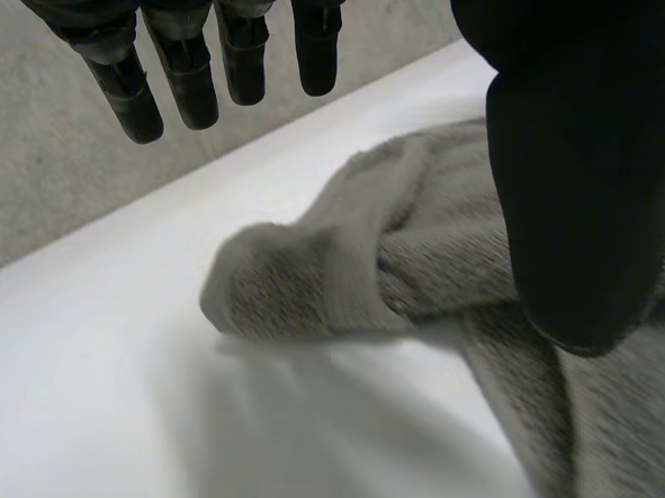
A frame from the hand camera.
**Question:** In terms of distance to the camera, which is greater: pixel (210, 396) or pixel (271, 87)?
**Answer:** Pixel (271, 87) is further.

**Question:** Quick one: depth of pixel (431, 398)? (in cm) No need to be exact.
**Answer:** 17 centimeters.

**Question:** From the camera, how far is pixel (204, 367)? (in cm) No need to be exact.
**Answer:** It's 24 centimeters away.

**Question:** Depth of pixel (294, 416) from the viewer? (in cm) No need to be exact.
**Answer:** The depth is 19 centimeters.

